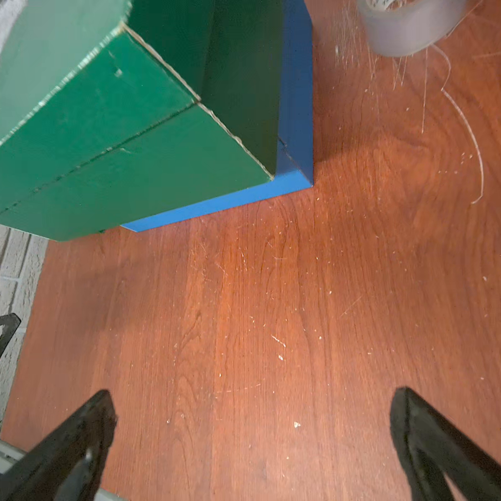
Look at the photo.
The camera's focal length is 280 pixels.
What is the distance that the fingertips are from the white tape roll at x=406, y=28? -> Close to 0.343 metres.
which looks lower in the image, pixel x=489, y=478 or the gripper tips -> In the image, pixel x=489, y=478 appears lower than the gripper tips.
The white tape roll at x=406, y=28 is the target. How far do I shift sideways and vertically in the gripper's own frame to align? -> Move 0.144 metres to the right and 0.144 metres up.
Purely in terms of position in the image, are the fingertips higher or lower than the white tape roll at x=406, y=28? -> The fingertips are lower in the image.
